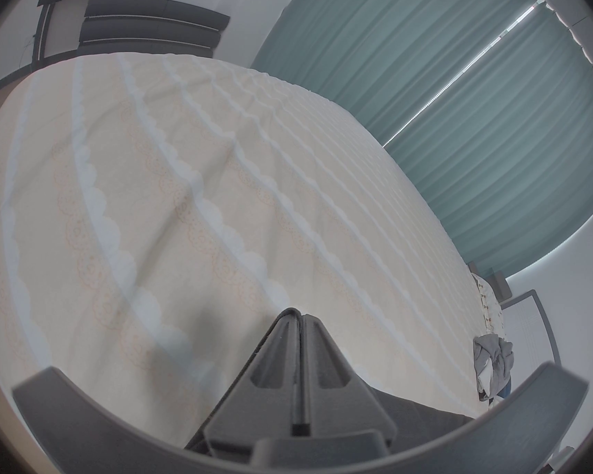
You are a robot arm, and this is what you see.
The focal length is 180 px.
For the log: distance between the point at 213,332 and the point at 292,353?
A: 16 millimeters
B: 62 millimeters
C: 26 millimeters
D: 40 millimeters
B
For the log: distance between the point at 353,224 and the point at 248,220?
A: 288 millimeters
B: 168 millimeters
B
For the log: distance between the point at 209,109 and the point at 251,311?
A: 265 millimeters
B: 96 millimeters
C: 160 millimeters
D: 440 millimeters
A
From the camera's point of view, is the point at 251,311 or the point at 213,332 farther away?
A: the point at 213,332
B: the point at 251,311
B
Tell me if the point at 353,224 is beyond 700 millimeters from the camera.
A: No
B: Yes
A
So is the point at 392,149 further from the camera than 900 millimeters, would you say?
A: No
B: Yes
B
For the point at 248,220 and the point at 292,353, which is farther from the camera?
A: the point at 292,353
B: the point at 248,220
B
